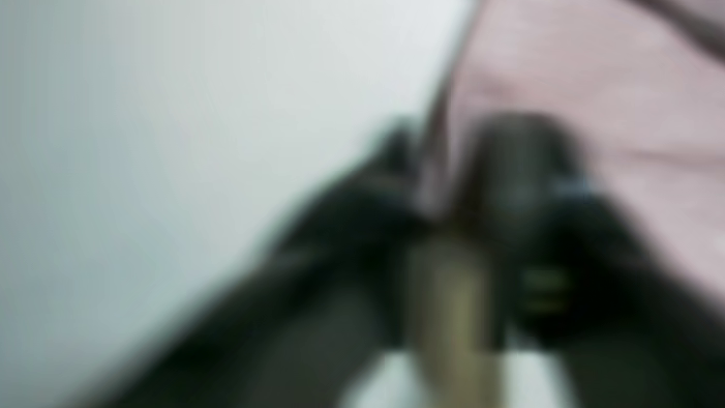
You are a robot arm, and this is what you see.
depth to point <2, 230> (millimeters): 125
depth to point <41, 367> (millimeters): 126
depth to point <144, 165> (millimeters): 121
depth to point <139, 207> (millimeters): 122
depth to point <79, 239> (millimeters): 123
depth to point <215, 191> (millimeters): 120
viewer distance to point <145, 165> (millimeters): 121
